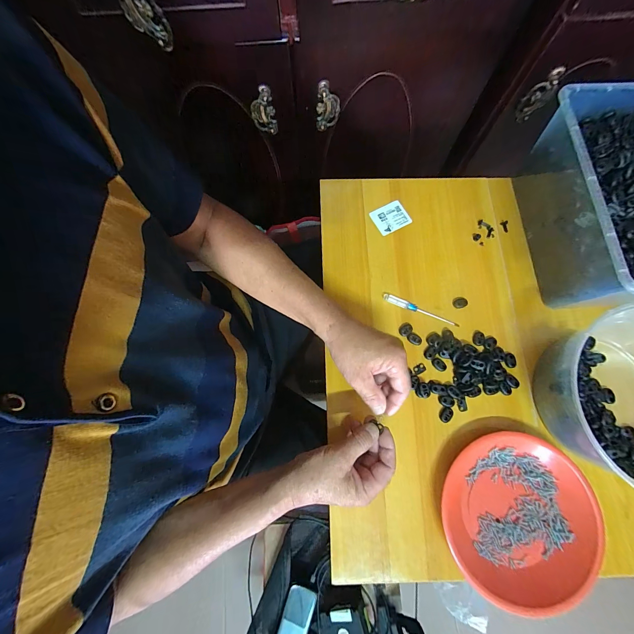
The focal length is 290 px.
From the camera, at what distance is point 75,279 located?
17.3cm

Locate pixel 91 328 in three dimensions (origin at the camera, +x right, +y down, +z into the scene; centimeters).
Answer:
(-14.1, 0.7, 18.3)

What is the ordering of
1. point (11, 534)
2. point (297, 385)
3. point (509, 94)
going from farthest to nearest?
point (297, 385) → point (509, 94) → point (11, 534)

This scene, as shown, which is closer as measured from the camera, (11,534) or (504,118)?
(11,534)

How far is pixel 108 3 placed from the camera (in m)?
0.35

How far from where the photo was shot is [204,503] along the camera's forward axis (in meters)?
0.34

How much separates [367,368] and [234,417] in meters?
0.17

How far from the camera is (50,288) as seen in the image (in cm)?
16.2

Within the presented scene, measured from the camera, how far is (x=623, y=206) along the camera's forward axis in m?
0.40

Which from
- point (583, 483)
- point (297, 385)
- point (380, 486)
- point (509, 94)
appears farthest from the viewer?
point (297, 385)

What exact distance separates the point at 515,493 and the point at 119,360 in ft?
1.61

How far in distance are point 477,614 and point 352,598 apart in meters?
0.34

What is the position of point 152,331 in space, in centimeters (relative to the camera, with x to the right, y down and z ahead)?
(-13.0, 1.2, 23.0)

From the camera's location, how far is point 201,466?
12.47 inches

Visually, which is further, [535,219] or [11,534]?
[535,219]

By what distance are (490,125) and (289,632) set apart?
1020mm

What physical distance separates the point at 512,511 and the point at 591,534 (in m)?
0.09

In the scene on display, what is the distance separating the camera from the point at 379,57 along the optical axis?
46.3 centimetres

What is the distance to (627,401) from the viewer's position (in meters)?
0.42

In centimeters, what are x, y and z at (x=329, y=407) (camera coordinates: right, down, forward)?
(1.9, 13.2, 42.5)

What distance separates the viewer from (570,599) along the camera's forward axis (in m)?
0.34

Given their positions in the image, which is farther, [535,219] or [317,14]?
[535,219]

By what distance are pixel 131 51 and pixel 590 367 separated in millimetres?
804
